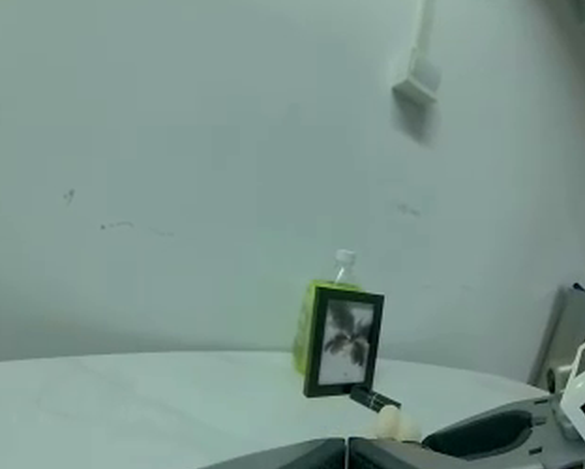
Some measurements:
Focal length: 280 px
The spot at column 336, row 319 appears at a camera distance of 37.8 cm.
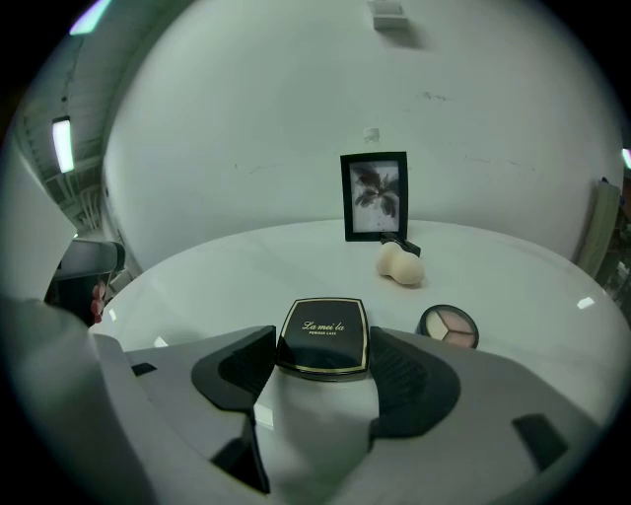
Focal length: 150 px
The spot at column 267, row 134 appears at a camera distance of 34.9 cm.
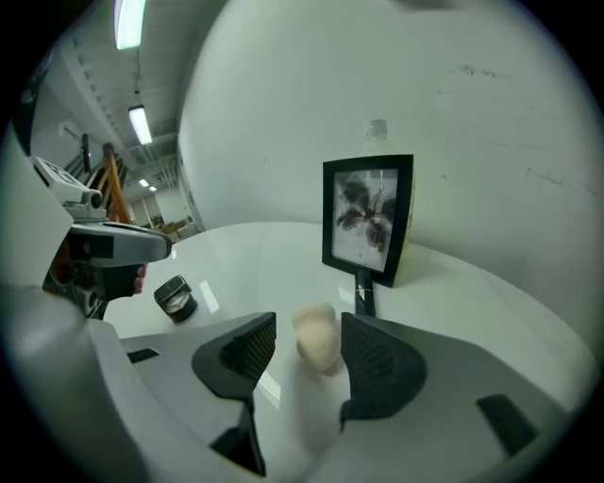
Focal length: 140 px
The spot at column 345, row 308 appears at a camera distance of 15.3 cm.
